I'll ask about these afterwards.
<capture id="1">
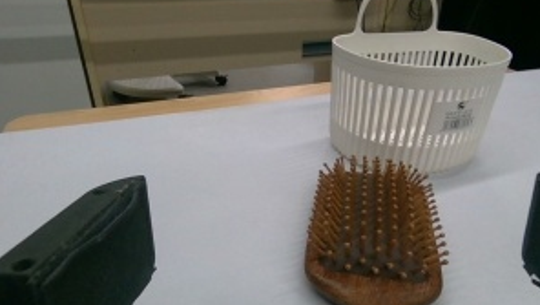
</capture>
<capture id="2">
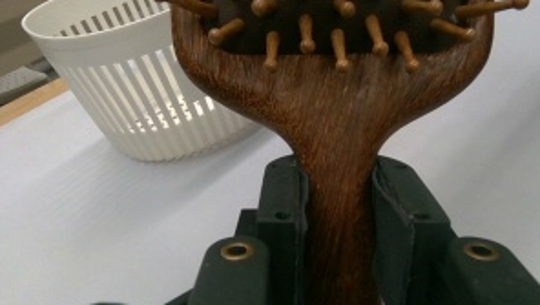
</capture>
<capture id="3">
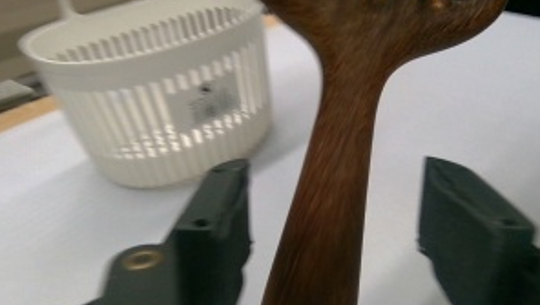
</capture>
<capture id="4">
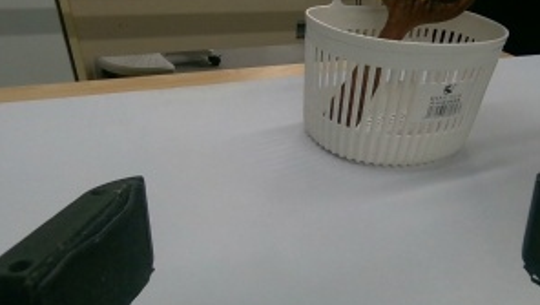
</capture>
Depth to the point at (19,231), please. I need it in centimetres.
24.2
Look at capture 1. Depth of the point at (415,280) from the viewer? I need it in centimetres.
21.7
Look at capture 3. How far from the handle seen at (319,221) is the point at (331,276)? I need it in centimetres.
1.2
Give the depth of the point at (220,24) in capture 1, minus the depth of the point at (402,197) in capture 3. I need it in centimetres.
121.9
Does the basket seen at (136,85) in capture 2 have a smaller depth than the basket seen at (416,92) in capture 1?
Yes.
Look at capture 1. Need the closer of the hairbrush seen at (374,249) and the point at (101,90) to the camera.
hairbrush seen at (374,249)
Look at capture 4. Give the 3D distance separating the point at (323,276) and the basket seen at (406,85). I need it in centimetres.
14.2
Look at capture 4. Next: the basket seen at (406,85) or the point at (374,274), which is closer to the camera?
point at (374,274)
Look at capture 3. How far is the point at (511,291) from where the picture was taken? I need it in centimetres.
6.9
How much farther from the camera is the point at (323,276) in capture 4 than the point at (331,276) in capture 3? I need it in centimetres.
13.2
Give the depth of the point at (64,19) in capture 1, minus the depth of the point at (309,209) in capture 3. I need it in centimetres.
118.1
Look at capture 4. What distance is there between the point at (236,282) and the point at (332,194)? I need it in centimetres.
10.1
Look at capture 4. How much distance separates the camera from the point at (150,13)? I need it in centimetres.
136.7
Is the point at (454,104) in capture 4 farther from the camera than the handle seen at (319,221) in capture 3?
Yes.
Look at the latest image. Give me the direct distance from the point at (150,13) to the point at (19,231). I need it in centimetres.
126.0
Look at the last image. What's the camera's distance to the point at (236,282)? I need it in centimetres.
21.1
